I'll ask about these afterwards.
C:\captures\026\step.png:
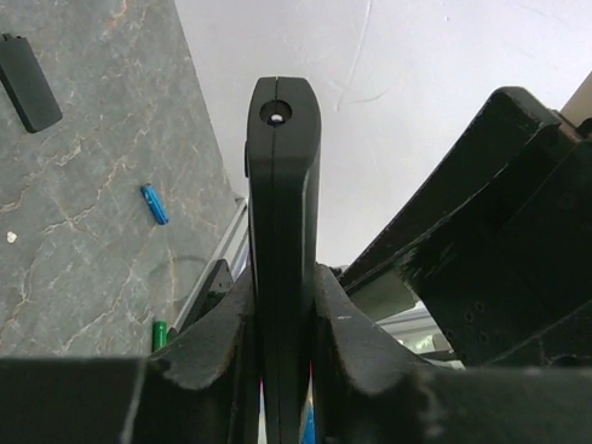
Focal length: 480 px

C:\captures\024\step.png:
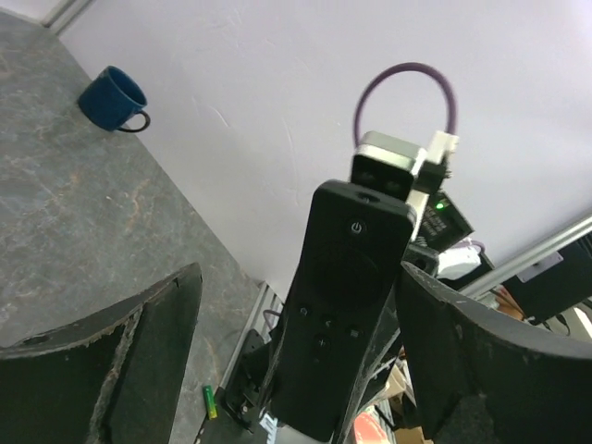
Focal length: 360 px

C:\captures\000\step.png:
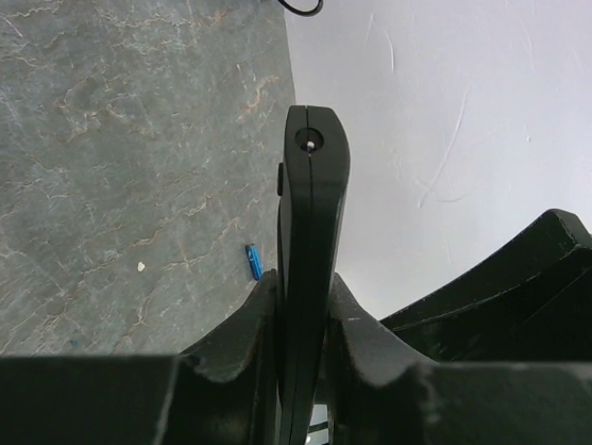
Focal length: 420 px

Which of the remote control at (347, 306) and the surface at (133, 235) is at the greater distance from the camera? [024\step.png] the surface at (133, 235)
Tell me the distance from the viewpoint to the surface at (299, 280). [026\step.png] 3.6 in
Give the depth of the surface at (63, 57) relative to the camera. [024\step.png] 27.9 in
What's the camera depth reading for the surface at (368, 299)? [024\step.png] 5.6 in
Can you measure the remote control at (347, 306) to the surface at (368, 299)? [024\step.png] 0.4 in
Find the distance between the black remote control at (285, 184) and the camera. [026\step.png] 3.1 in
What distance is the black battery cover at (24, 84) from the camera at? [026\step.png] 11.7 in
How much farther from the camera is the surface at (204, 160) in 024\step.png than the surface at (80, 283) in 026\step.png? 19.6 in
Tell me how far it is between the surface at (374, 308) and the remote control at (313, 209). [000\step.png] 28.7 in
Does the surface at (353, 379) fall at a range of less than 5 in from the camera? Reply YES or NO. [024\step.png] NO
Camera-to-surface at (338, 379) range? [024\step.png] 6.7 in
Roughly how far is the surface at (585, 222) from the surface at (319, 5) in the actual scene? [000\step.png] 21.3 in
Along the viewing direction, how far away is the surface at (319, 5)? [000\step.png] 23.4 in
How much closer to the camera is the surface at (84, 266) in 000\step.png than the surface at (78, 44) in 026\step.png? 5.4 in
